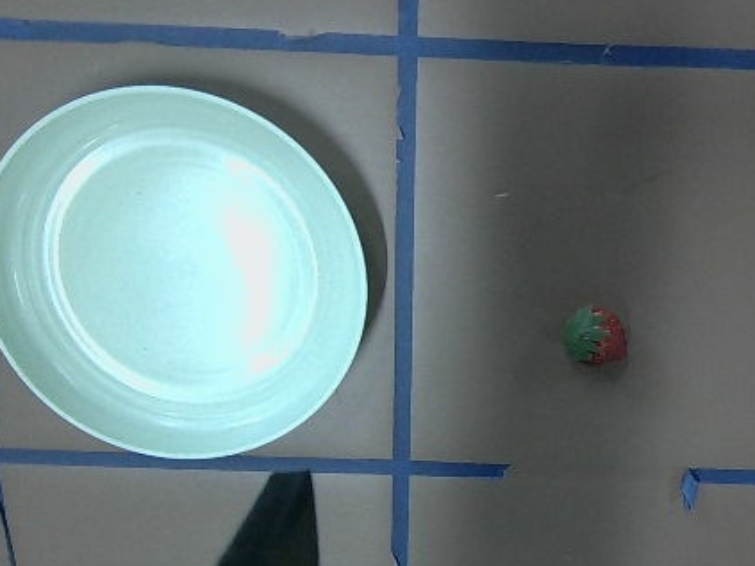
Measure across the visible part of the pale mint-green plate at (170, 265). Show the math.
Actual span ≈ 19.8 cm
Opposite edges: (170, 88), (170, 456)
Apparent span = 456 − 88 = 368 px
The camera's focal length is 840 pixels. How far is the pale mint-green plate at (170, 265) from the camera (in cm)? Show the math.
Distance = focal length × actual span / apparent span = 840 × 19.8 / 368 = 45.2 cm
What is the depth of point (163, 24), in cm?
40.9
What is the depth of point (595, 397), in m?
0.475
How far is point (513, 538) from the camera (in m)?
0.502
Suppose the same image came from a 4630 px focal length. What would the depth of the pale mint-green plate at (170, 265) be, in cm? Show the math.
Distance = focal length × actual span / apparent span = 4630 × 19.8 / 368 = 249.1 cm
